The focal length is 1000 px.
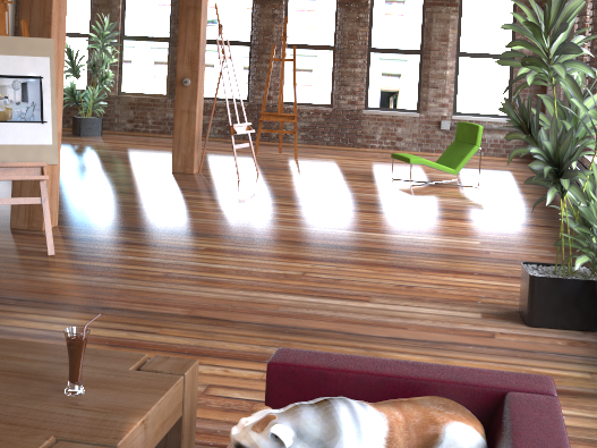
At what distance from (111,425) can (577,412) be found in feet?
8.71

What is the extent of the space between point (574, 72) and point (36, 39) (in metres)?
3.92

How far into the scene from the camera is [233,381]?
15.8ft

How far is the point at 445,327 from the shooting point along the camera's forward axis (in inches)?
235

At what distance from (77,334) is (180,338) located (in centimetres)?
264

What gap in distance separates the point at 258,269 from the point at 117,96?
1101 cm

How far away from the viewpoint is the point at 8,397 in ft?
9.29

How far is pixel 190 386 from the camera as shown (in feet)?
10.5

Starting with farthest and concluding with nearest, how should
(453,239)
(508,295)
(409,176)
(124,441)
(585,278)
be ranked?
(409,176) > (453,239) > (508,295) > (585,278) > (124,441)

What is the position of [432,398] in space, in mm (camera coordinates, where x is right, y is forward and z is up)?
(365, 2833, -472)

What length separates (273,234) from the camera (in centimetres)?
867

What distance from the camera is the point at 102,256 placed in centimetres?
738

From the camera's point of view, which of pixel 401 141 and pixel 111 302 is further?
pixel 401 141

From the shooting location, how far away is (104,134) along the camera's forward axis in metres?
17.4

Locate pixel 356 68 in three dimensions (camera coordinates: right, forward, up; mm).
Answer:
(975, 16739, 2606)

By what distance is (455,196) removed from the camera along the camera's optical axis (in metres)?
11.7

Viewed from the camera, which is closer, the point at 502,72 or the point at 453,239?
the point at 453,239

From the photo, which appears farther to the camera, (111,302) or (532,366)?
(111,302)

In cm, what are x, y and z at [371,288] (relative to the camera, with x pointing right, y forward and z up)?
(49, 684, -43)

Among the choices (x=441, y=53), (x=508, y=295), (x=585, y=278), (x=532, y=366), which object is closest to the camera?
(x=532, y=366)

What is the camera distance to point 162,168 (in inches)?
509

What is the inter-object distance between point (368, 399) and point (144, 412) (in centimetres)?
69

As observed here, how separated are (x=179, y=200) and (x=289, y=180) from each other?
7.69 feet
